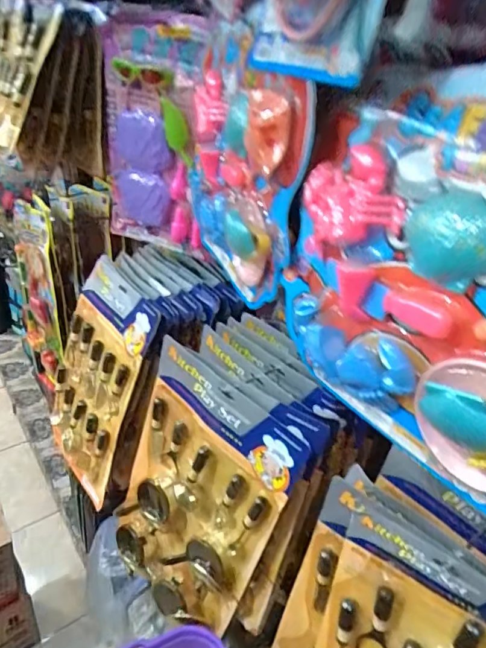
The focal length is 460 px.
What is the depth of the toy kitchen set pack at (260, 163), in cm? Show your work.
Edge pixels: (250, 26), (233, 285)
Physical size: about 27.3 cm
Size in pixels = sqrt((250 - 233)^2 + (285 - 26)^2) = 260 px
Depth = focal length * physical size / size in pixels = 460 * 27.3 / 260 = 48.3 cm
